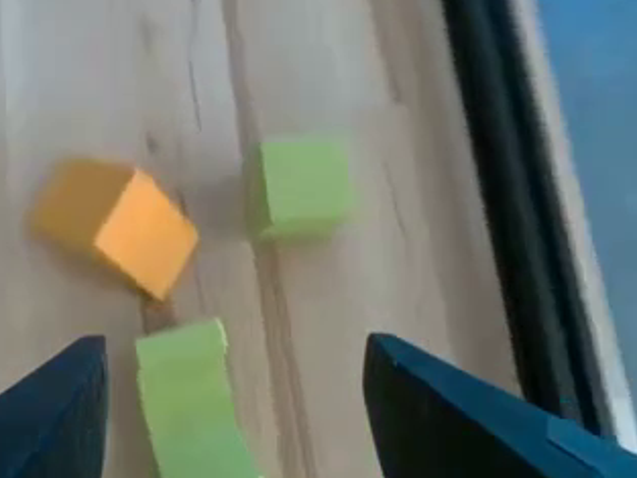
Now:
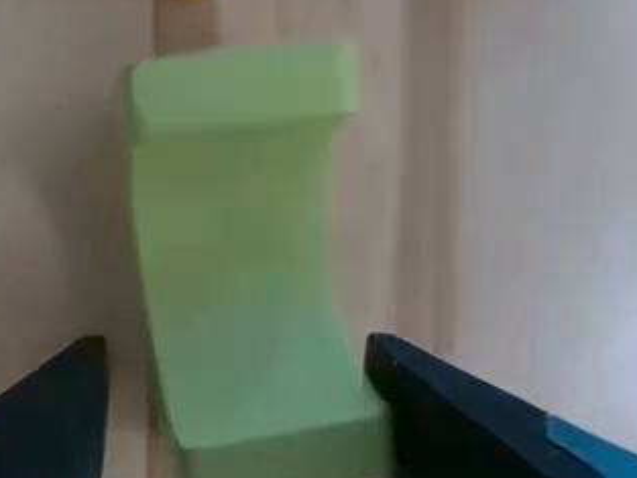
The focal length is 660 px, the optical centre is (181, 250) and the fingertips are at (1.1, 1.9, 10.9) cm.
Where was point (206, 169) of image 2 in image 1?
[171, 380]
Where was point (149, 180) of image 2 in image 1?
[146, 386]
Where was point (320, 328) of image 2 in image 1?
[235, 445]
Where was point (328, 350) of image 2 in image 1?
[239, 452]
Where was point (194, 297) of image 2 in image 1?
[172, 436]
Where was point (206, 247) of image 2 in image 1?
[176, 413]
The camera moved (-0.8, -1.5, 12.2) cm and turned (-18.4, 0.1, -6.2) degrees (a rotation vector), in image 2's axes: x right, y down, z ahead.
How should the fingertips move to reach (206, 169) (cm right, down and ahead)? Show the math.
In image 1: (171, 380)
Lens distortion: small
Without the rotation = (171, 380) rotated by (18.4, -0.1, 6.2) degrees = (168, 164)
Disparity in x = 168 - 206 = -38 px
Pixels from centre = 168 - 181 = -13 px
Depth = (focal length * move right - pixels from centre * move ahead) / disparity = (660 * (-0.8) - (-13) * 12.2) / (-38) = (-528 - (-158.6)) / (-38) = -369.4 / (-38) = 9.7 cm
Right of the camera = (x - centre x) * depth / focal length = (206 - 181) * 9.7 / 660 = 0.4 cm
Down from the camera = (y - centre y) * depth / focal length = (169 - 250) * 9.7 / 660 = -1.2 cm
From the fingertips = (right, down, depth) - fingertips = (0.4, -1.2, 9.7) - (1.1, 1.9, 10.9) = (-0.7, -3.1, -1.2) cm
Is that point where the fingertips would close? no
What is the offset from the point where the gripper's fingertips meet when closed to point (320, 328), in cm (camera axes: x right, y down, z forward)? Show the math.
In image 1: (235, 445)
Lens distortion: small
Without the rotation = (235, 445) rotated by (18.4, -0.1, 6.2) degrees = (222, 232)
Disparity in x = 222 - 320 = -98 px
Pixels from centre = 222 - 181 = 41 px
Depth = (focal length * move right - pixels from centre * move ahead) / disparity = (660 * (-0.8) - 41 * 12.2) / (-98) = (-528 - 500.2) / (-98) = -1028.2 / (-98) = 10.5 cm
Right of the camera = (x - centre x) * depth / focal length = (320 - 181) * 10.5 / 660 = 2.2 cm
Down from the camera = (y - centre y) * depth / focal length = (328 - 250) * 10.5 / 660 = 1.2 cm
From the fingertips = (right, down, depth) - fingertips = (2.2, 1.2, 10.5) - (1.1, 1.9, 10.9) = (1.1, -0.7, -0.4) cm
Is that point where the fingertips would close? yes
